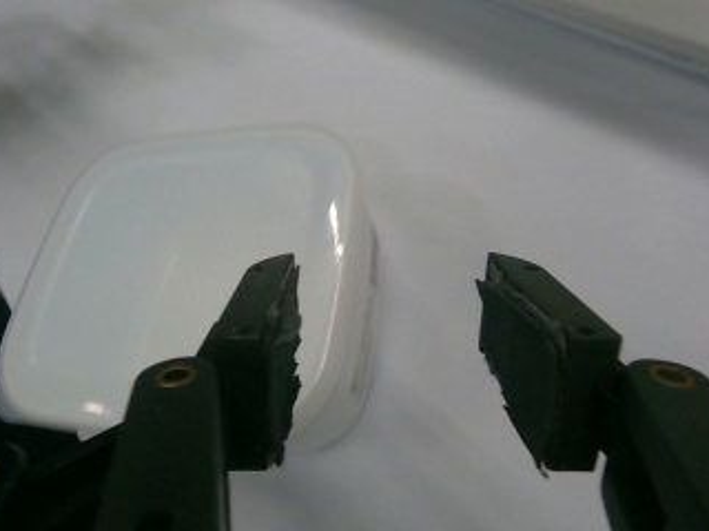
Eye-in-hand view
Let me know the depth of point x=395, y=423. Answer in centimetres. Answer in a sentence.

Point x=395, y=423 sits 18.8 cm from the camera.

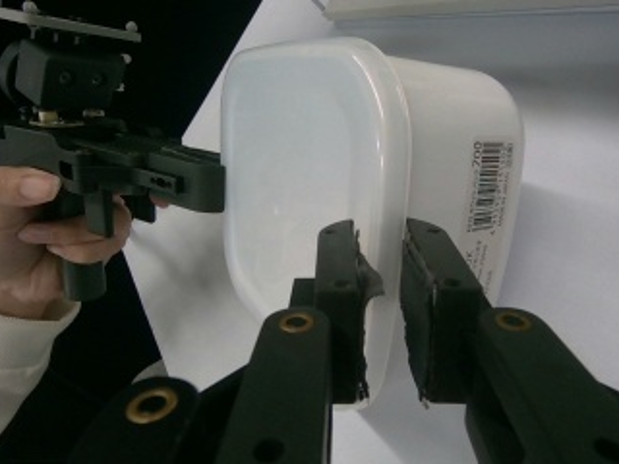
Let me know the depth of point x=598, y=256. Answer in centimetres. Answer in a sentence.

Point x=598, y=256 sits 14.1 cm from the camera.

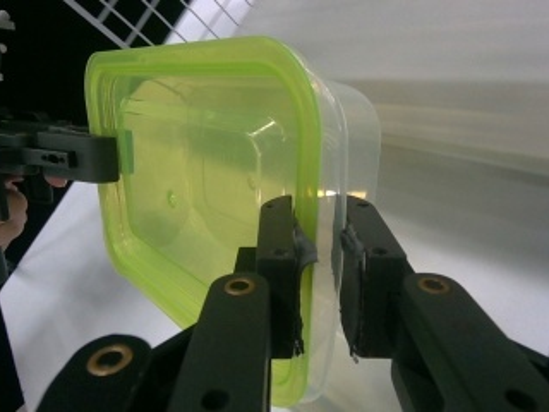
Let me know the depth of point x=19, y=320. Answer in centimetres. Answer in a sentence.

Point x=19, y=320 sits 40.9 cm from the camera.

